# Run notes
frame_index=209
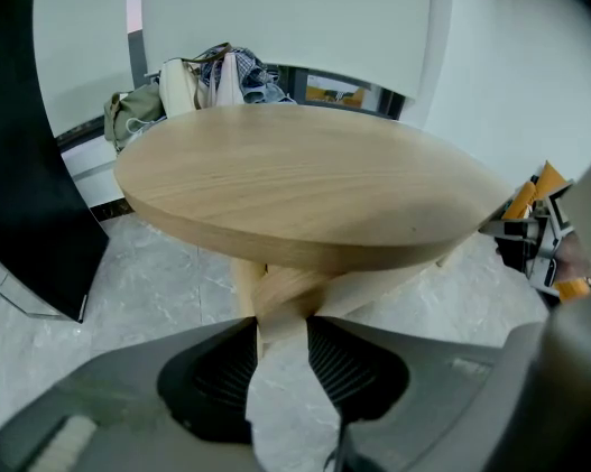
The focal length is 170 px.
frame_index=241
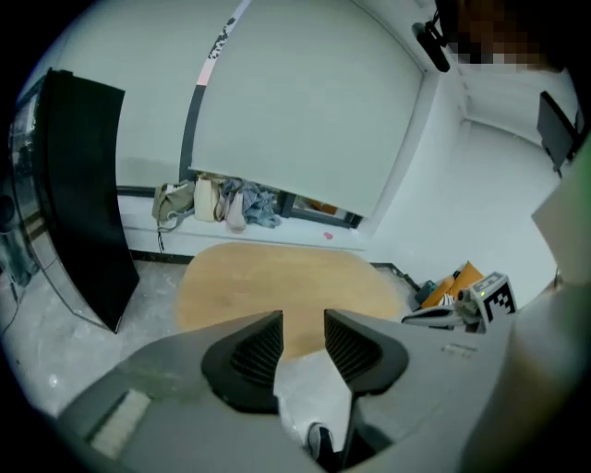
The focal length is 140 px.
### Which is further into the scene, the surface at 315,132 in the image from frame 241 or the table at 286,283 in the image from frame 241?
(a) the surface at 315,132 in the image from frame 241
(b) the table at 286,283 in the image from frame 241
(a)

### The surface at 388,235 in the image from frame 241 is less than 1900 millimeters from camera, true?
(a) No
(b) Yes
(b)

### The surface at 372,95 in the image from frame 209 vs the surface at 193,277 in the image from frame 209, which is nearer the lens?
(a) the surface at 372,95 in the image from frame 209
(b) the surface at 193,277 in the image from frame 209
(b)

